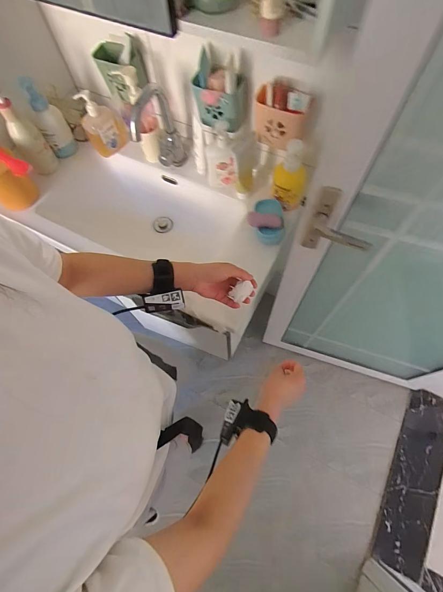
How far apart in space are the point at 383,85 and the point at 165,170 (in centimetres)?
58.7

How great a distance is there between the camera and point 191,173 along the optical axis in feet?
2.98

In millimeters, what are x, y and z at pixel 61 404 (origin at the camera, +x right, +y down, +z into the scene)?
(-132, 90, 249)

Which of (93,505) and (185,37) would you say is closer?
(93,505)

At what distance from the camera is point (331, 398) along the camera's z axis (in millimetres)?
1343

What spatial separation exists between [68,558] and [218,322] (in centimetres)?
52.2

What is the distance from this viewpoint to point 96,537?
0.748 feet

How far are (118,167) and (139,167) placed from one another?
0.09 m

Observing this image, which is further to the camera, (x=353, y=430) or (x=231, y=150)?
(x=353, y=430)

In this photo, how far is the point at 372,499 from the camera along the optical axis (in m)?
1.18

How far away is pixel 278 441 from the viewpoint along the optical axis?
127.0cm

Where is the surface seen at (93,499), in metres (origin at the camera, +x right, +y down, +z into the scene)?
(-0.101, 0.160, 0.237)

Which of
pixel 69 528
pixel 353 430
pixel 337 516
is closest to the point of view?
pixel 69 528

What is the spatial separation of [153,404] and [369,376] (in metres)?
1.26

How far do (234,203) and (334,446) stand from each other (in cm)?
106.8

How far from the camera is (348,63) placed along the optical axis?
51.7cm

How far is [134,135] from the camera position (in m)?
0.69

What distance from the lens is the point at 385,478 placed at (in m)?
1.21

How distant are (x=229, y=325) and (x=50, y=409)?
483mm

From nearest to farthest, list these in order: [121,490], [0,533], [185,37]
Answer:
1. [0,533]
2. [121,490]
3. [185,37]

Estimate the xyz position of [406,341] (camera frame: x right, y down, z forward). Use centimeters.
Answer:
(66.9, 16.4, 108.6)

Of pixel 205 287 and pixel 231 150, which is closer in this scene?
pixel 205 287

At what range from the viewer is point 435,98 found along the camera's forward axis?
364 millimetres
